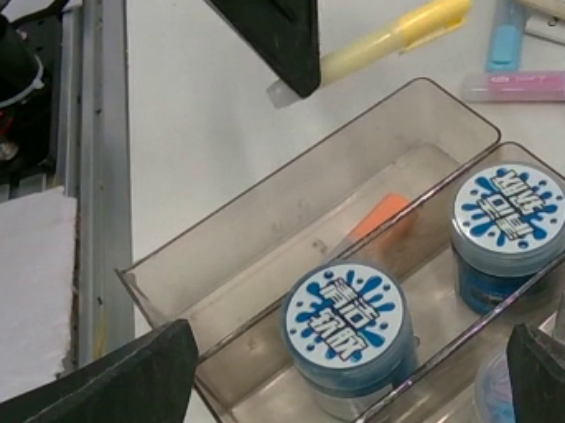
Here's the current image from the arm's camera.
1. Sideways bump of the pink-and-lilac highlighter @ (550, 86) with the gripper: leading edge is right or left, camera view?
right
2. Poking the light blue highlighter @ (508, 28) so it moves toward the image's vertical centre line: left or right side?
right
